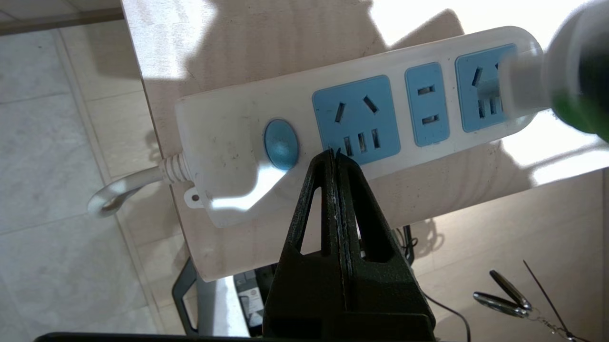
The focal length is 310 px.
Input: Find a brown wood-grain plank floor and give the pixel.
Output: I'd need a view that shows the brown wood-grain plank floor, and this one doesn't.
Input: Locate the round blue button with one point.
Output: x=281, y=144
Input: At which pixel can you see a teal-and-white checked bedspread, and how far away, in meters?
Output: This photo doesn't show any teal-and-white checked bedspread.
